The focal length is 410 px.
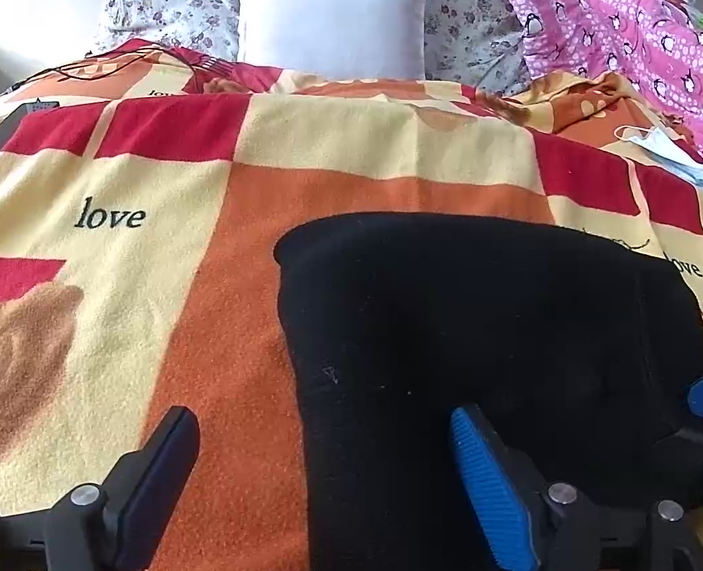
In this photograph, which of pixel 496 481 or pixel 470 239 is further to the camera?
pixel 470 239

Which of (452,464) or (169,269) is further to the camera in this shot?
(169,269)

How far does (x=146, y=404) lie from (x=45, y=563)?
107 mm

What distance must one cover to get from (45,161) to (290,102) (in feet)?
0.662

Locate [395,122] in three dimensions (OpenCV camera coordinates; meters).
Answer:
(0.035, -0.127, 0.302)

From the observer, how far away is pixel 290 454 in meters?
0.147

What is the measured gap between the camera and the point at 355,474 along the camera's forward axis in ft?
0.325

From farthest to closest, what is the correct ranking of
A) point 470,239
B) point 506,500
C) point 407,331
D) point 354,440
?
point 470,239, point 407,331, point 354,440, point 506,500

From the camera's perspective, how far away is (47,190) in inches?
9.36

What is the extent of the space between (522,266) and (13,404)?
231 mm

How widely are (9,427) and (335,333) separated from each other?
0.153 meters

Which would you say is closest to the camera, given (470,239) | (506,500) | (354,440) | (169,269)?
(506,500)

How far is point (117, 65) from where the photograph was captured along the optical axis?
604 mm

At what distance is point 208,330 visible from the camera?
187 millimetres

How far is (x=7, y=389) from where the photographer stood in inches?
5.49

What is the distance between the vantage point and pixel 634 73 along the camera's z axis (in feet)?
2.739

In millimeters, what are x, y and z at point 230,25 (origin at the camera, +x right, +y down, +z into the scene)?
(-251, -567, 732)

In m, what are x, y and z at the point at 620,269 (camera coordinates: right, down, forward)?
(0.125, -0.009, 0.161)

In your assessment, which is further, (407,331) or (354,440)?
(407,331)

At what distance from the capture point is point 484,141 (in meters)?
0.309

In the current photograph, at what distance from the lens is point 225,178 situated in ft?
0.882

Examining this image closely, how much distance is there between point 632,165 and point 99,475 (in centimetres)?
47.7
